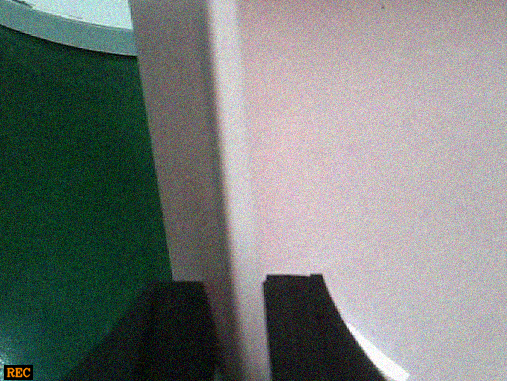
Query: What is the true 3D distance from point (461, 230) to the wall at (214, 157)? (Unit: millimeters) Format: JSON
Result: {"result_mm": 151}
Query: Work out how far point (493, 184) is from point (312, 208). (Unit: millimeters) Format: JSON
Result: {"result_mm": 80}
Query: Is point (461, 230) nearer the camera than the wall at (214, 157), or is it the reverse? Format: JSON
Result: {"result": "wall at (214, 157)"}
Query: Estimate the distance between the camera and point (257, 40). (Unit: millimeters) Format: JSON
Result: {"result_mm": 207}
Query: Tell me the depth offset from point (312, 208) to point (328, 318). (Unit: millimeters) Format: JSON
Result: {"result_mm": -117}
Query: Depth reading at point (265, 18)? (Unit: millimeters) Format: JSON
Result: {"result_mm": 210}
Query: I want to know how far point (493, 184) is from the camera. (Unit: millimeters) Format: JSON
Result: {"result_mm": 230}
